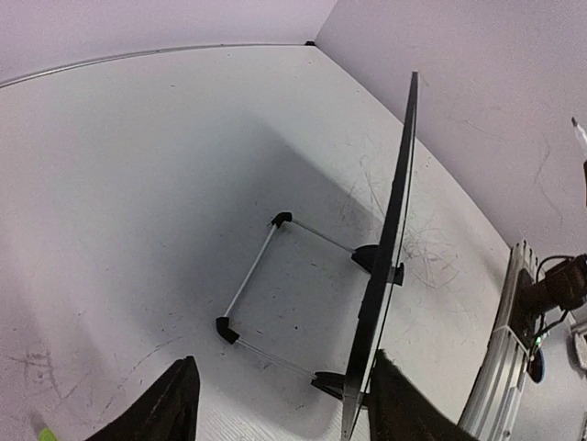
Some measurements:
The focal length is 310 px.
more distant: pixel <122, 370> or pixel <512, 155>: Pixel <512, 155>
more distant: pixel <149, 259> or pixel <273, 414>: Pixel <149, 259>
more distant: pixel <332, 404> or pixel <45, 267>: Pixel <332, 404>
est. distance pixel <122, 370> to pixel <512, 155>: 767mm
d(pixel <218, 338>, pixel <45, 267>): 169mm
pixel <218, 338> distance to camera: 254mm
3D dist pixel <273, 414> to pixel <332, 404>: 60mm
